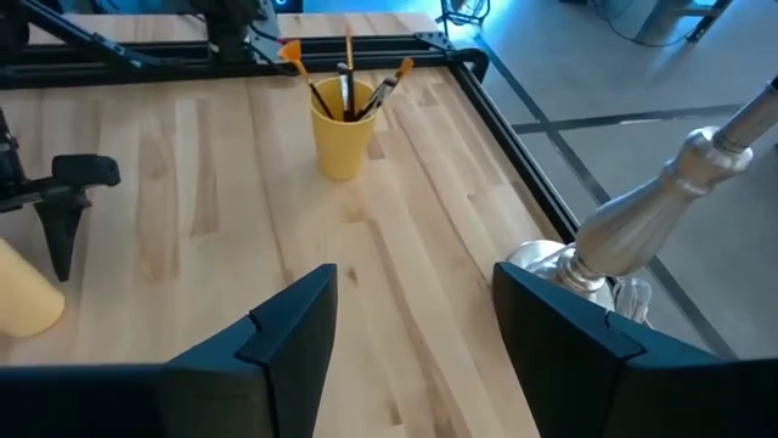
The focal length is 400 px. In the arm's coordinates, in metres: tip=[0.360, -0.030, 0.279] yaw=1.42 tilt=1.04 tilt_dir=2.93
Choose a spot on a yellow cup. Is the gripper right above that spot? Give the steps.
Yellow cup: at (340, 128)
Where the gripper would land: below the picture
Error right in the picture ~ -0.042 m
Error up in the picture ~ 0.289 m
Picture right, in the arm's axes = (cos(yaw), sin(yaw)) = (cos(1.42), sin(1.42)) = (0.150, 0.989)
Picture up, in the arm's axes = (-sin(yaw), cos(yaw)) = (-0.989, 0.150)
Move = error right * picture right + error up * picture up = -0.042 * (0.150, 0.989) + 0.289 * (-0.989, 0.150) = (-0.292, 0.002) m
New position = tip + move = (0.360, -0.030) + (-0.292, 0.002) = (0.068, -0.028) m
Length of the move = sqrt((-0.292)**2 + 0.002**2) = 0.292 m
Lined up (within 0.02 m)? 0.292 >= 0.02, so no
